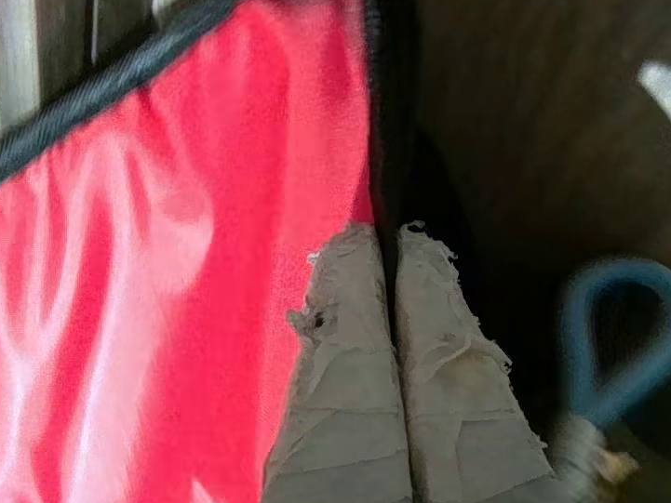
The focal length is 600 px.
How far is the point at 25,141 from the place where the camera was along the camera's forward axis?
208mm

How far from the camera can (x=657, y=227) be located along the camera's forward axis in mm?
199

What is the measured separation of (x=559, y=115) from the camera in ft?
0.632

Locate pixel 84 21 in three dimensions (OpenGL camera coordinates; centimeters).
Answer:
(-8.6, 7.8, -20.9)

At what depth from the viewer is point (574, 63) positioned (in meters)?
0.182

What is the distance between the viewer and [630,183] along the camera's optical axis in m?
0.195

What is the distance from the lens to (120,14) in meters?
0.219

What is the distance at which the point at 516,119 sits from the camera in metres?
0.199

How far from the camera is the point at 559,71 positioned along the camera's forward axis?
185 mm

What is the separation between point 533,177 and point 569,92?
31mm

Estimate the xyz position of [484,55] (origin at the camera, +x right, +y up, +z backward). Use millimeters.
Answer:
(47, 61, -192)

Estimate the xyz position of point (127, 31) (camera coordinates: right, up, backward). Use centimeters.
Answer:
(-7.7, 8.1, -22.5)

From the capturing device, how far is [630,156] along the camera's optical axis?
190 mm
